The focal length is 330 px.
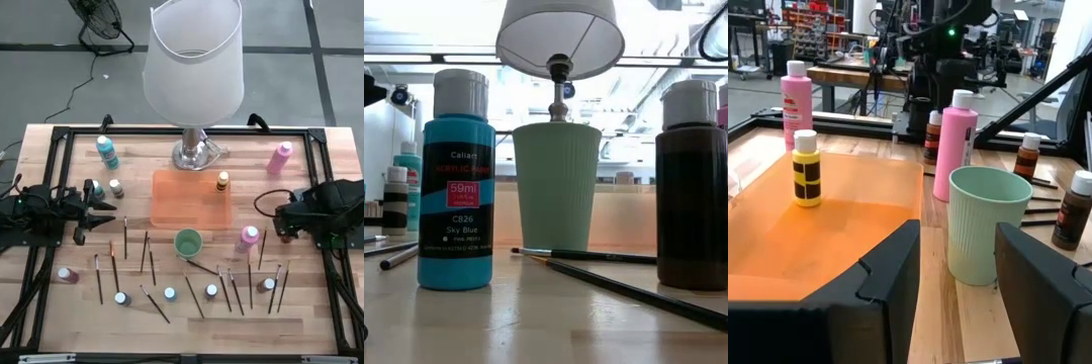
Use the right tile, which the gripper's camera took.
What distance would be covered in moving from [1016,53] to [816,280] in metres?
2.272

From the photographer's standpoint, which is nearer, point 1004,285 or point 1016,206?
point 1004,285

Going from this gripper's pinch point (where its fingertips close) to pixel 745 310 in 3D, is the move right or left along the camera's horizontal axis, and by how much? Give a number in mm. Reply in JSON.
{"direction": "left", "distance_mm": 35}

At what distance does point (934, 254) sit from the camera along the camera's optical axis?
1.393 ft

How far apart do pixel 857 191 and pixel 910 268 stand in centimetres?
43.4

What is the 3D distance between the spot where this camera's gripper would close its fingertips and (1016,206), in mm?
221

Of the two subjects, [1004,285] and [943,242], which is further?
[943,242]

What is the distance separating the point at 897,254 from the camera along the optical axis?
81 millimetres

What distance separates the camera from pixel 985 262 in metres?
0.347

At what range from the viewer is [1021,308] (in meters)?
0.082

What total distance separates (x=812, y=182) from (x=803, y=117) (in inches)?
7.99

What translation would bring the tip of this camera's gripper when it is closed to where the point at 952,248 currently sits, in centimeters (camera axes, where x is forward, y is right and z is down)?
(25.5, 3.1, 5.4)

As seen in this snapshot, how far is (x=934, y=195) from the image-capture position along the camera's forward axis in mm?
574

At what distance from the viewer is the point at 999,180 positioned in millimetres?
380

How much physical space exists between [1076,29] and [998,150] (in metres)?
3.570

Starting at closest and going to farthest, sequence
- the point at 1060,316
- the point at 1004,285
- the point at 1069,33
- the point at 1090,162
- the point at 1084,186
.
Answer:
the point at 1060,316, the point at 1004,285, the point at 1084,186, the point at 1090,162, the point at 1069,33

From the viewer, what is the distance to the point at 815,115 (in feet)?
3.102

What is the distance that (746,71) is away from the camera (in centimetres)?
423.2

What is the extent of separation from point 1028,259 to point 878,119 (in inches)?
36.26

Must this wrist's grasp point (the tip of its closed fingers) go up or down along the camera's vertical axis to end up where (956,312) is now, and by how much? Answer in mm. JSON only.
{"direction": "down", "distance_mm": 115}

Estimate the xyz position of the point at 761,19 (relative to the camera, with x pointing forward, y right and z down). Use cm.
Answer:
(408.4, -179.8, -197.6)

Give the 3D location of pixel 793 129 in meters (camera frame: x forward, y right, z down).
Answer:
(0.634, -0.220, -0.100)

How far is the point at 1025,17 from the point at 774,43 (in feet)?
10.083

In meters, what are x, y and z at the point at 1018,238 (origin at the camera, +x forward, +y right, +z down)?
(0.089, 0.030, 0.016)

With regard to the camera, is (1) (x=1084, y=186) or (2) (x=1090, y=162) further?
(2) (x=1090, y=162)

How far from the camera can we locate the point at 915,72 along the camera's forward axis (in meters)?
0.717

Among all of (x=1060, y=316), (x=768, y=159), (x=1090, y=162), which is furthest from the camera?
(x=1090, y=162)
